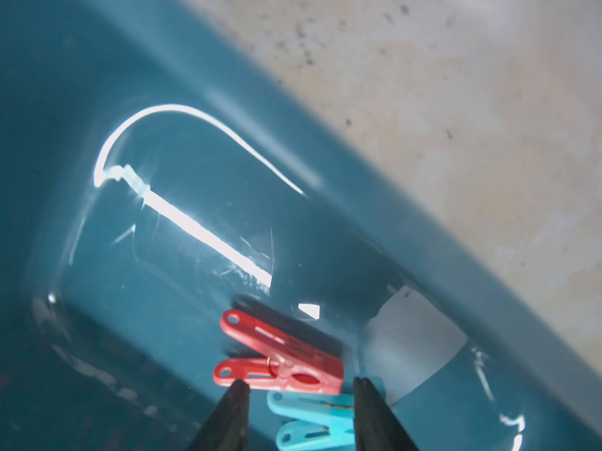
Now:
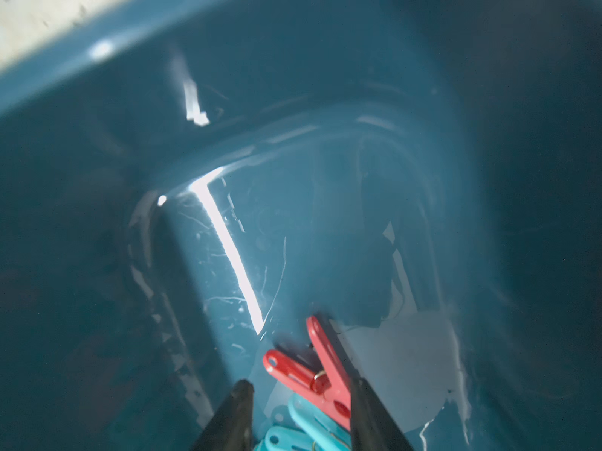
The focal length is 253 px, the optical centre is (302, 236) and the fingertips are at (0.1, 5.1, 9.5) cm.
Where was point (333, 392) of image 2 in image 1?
[291, 365]
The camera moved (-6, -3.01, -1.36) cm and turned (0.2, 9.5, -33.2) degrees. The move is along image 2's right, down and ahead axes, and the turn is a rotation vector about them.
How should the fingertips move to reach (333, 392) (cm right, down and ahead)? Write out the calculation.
Match in image 1: (291, 365)
Lens distortion: small
Without the rotation = (291, 365) rotated by (-0.2, -9.5, 33.2) degrees = (177, 331)
Parallax in x = 177 - 333 = -156 px
Pixels from centre = 177 - 302 = -125 px
Depth = (focal length · move right - pixels from centre · move ahead) / parallax = (253 · (-6) - (-125) · (-1.36)) / (-156) = (-1518 - 170) / (-156) = -1688 / (-156) = 10.8 cm
Right of the camera ≈ 1.3 cm
Down from the camera ≈ 6.2 cm
From the fingertips = (right, down, depth) - fingertips = (1.3, 6.2, 10.8) - (0.1, 5.1, 9.5) = (1.2, 1.1, 1.3) cm
If I closed now, would that point be between the fingertips? maybe
